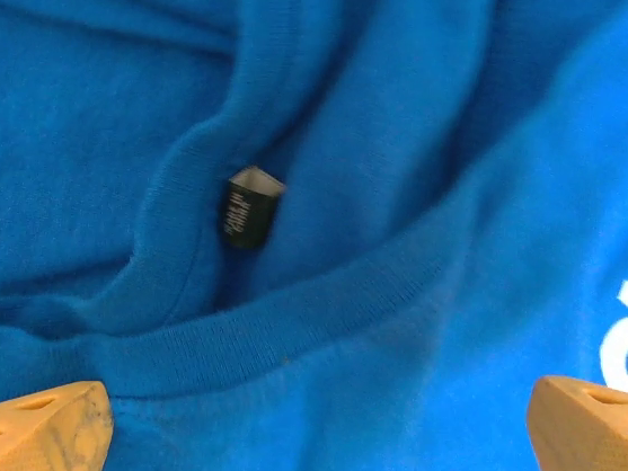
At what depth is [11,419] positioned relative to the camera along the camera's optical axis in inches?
2.92

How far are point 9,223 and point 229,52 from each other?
0.066 metres

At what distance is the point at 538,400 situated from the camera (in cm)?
9.2

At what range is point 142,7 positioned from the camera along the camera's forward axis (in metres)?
0.098

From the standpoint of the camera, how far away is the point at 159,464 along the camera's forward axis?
0.100 meters

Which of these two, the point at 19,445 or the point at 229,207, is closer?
the point at 19,445

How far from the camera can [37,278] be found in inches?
4.18

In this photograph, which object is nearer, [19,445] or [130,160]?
[19,445]

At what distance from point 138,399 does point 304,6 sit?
0.094 metres

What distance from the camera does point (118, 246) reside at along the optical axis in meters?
0.109

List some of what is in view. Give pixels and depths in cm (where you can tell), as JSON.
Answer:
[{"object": "round neck band", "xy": [293, 317]}, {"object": "small black tag", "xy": [248, 205], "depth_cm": 10.7}]

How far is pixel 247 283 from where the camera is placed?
0.112m

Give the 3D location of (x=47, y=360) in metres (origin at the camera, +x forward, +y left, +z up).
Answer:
(0.099, 0.060, -0.028)

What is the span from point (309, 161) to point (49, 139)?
0.061 m

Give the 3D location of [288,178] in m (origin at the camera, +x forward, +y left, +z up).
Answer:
(0.108, 0.006, 0.014)

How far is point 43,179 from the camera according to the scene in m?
0.103

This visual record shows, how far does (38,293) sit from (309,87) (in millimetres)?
82

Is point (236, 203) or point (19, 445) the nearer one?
point (19, 445)
